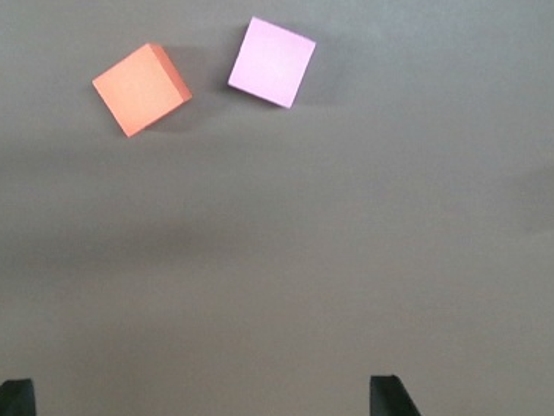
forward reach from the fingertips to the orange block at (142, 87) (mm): 352
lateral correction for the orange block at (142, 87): left
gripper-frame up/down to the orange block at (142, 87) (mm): up by 100
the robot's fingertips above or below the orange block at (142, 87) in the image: below
